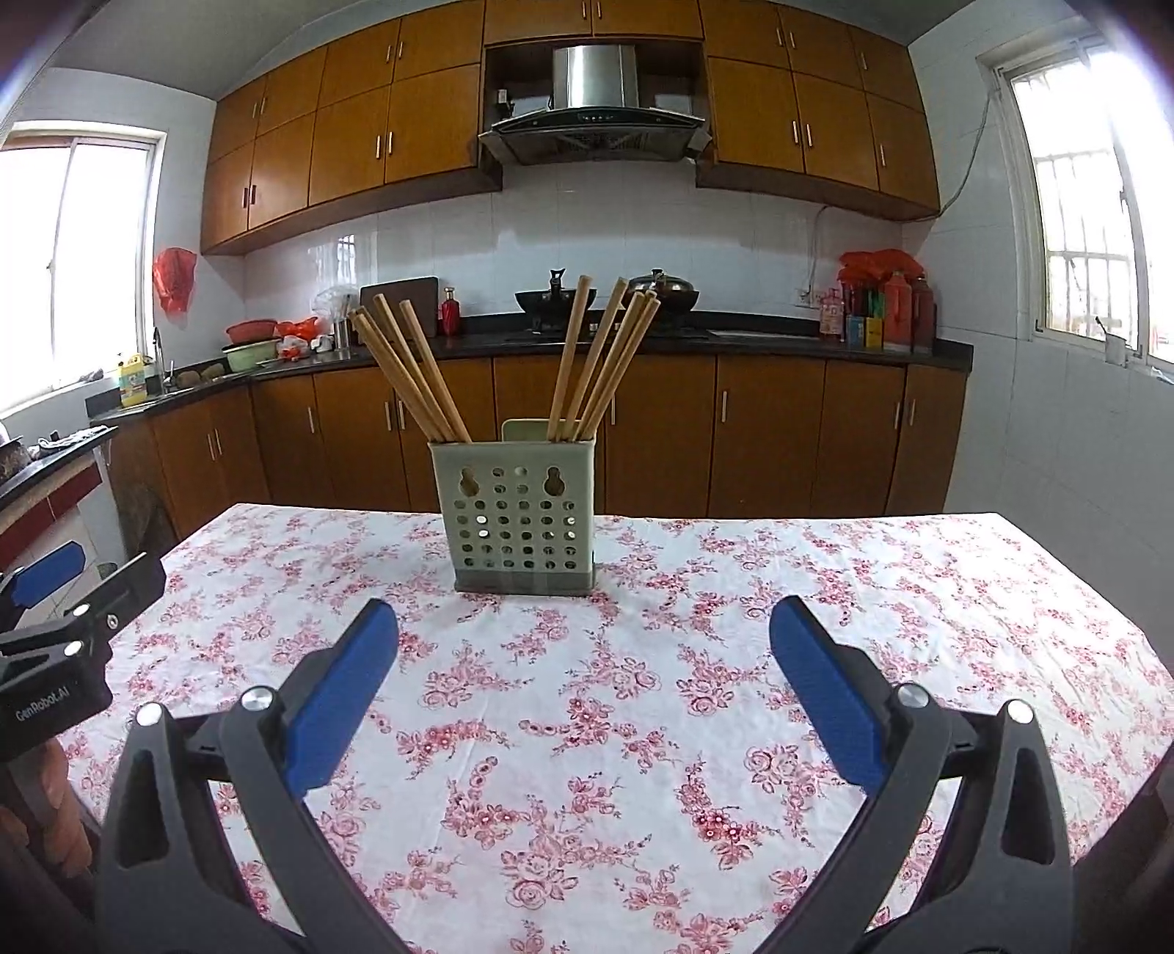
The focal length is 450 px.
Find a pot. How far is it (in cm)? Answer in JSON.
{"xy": [679, 296], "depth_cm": 152.1}
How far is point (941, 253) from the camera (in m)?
1.36
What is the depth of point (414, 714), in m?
0.25
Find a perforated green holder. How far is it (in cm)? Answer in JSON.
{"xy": [519, 494], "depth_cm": 35.2}
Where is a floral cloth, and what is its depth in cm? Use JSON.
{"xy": [605, 770], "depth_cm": 21.9}
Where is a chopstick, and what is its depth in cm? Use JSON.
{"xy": [569, 365], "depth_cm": 28.9}
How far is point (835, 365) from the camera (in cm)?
138.9
